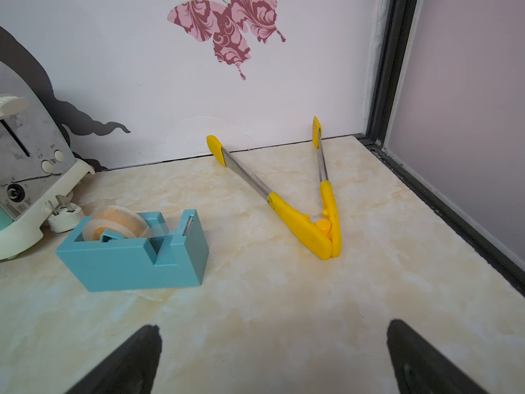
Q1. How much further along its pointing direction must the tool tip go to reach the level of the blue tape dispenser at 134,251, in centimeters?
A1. 10.5 cm

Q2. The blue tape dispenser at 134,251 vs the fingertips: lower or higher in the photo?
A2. higher

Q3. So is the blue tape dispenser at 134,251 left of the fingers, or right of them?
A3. left

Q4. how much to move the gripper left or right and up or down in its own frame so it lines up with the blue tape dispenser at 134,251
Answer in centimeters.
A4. left by 12.5 cm, down by 4.0 cm

